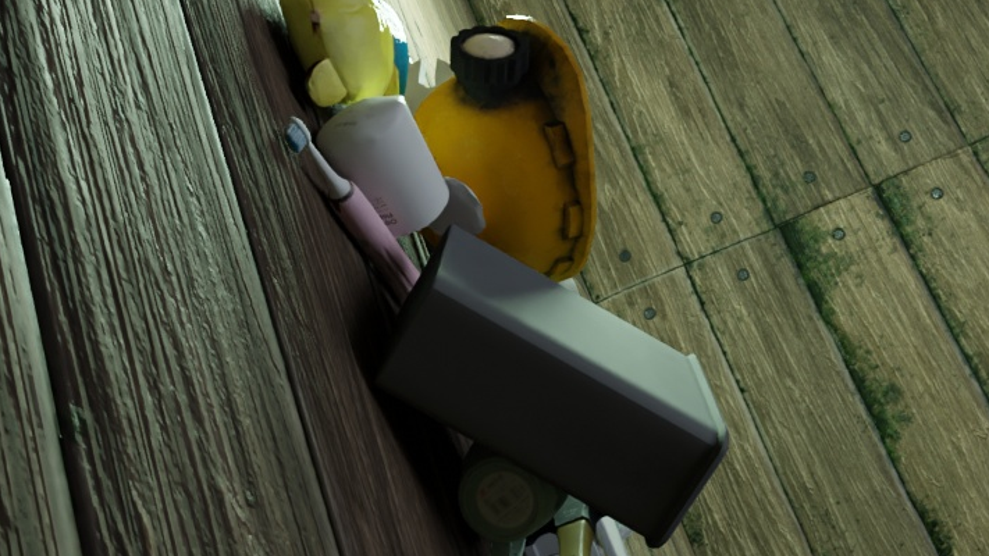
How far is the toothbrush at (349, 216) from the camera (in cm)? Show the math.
Opposite edges: (290, 118), (411, 291)
True size parallel to the image plane: about 15.8 cm
Size in pixels = sqrt((411 - 290)^2 + (291 - 118)^2) = 211 px
Focal length: about 1280 px
Depth = focal length * true size / size in pixels = 1280 * 15.8 / 211 = 95.8 cm
